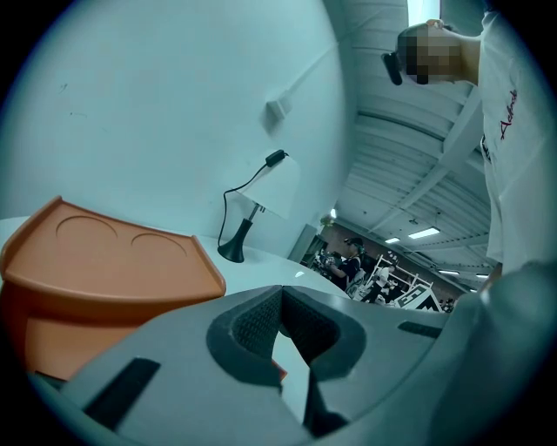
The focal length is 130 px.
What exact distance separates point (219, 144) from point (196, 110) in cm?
11.9

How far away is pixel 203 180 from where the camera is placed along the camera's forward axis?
0.36 metres

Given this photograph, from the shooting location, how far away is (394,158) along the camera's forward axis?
5.171 ft

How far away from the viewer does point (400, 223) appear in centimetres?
308.4

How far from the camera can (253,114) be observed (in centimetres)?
37.9

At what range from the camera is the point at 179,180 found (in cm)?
30.3

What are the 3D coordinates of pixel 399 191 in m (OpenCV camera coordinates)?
(2.473, -0.619, 2.152)

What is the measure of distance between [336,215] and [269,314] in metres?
5.72

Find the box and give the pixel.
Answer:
[104, 260]

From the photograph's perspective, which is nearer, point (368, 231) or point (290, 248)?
point (290, 248)

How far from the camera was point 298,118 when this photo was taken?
1.831 ft

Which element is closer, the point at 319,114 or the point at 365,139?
the point at 319,114

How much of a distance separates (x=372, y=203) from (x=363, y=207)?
21.23 inches

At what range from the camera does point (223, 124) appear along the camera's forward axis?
0.32m

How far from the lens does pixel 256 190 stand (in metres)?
0.33

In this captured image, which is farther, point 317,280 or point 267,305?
point 317,280

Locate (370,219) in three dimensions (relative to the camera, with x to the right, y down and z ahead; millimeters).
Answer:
(3348, -36, 4329)

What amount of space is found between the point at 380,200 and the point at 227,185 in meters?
3.71
